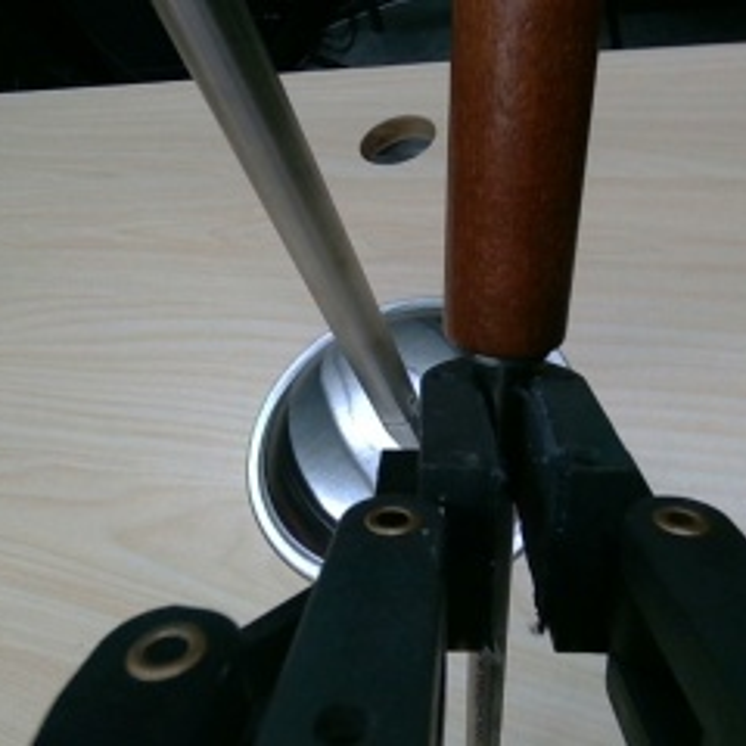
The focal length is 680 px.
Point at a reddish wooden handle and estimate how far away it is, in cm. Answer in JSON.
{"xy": [523, 38], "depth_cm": 7.6}
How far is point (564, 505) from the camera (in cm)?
7.5
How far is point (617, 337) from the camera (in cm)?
29.9
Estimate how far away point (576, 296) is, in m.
0.318
